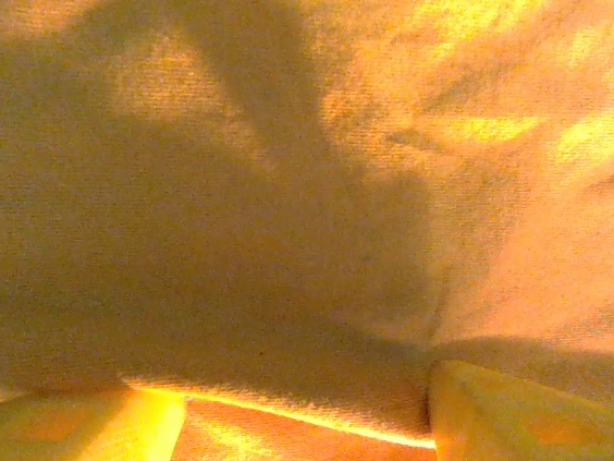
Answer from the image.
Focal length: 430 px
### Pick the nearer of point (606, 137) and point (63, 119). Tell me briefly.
Point (63, 119), it seems.

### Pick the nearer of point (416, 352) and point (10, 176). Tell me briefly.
Point (10, 176), it seems.

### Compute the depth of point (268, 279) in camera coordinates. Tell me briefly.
Roughly 8.1 centimetres.

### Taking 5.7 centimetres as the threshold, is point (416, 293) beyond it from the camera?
yes

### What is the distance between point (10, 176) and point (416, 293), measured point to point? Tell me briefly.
That's roughly 7.9 centimetres.

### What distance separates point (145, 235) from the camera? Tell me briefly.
Looks like 7.4 centimetres.

